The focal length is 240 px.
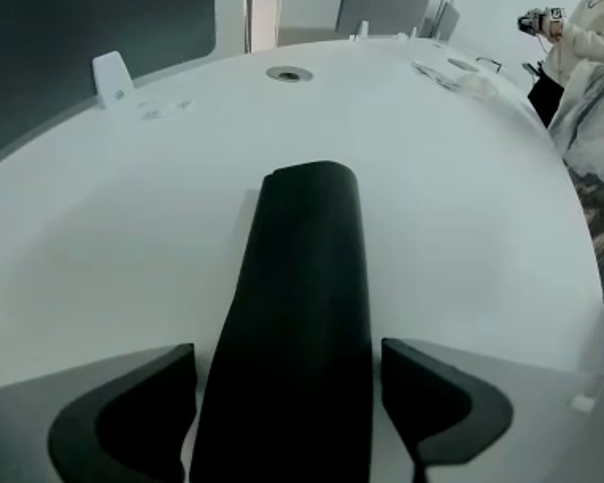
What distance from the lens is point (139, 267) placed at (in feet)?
0.400

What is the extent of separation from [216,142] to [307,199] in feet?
0.379

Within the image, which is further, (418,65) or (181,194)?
(418,65)

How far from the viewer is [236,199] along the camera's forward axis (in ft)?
0.519

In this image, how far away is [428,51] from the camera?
0.664 meters

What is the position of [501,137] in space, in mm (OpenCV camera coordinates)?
(331, -169, 310)

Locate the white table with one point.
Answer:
(58, 256)

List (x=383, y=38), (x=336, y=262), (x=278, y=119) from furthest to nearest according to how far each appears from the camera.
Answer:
1. (x=383, y=38)
2. (x=278, y=119)
3. (x=336, y=262)

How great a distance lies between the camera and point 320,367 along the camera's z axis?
0.099m

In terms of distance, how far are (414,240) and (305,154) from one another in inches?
4.35

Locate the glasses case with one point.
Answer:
[294,339]

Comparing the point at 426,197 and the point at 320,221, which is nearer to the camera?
the point at 320,221

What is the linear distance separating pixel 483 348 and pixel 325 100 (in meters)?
0.287

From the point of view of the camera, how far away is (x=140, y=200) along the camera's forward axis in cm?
14.8

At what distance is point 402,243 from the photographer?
0.154 metres

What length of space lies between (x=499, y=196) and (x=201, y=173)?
0.286 meters

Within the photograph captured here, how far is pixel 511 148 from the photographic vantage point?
0.292 m

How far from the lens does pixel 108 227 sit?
0.434ft

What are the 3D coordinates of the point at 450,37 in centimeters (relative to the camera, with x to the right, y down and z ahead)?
(125.5, -170.1, 143.5)
